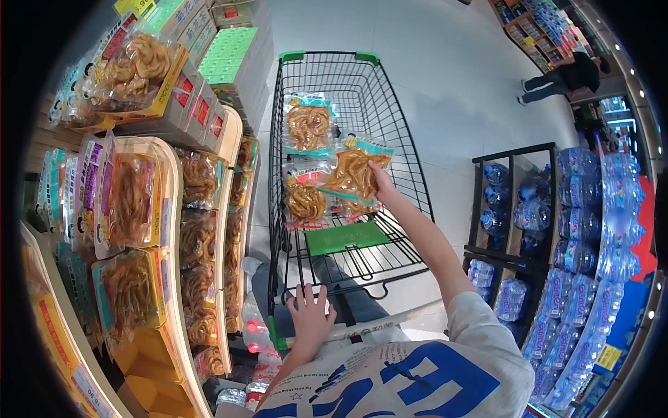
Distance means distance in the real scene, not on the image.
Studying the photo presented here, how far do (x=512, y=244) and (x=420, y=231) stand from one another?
56.02 inches

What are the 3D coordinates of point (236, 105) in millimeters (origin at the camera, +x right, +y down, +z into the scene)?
(-521, -554, 790)

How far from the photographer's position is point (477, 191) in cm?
179.8

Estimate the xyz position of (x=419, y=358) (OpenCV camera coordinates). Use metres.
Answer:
(0.094, 0.175, 0.226)

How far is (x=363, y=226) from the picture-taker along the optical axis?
0.786 metres

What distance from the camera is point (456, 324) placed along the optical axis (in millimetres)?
245

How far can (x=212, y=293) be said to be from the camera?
28.03 inches

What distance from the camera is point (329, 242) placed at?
69.1 centimetres

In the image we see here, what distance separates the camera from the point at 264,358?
3.696ft

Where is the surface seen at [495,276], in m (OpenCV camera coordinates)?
(1.220, 0.441, 1.405)

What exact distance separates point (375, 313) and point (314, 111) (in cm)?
73.6

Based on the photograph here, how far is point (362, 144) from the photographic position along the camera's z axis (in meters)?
0.651

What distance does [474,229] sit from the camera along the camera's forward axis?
176.6 cm

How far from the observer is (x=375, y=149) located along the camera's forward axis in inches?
25.37

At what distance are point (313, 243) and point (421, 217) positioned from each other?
1.180ft

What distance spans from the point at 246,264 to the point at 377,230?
0.861 m

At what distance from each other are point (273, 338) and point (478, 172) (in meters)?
2.147

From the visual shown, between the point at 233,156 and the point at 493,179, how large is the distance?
2.034m
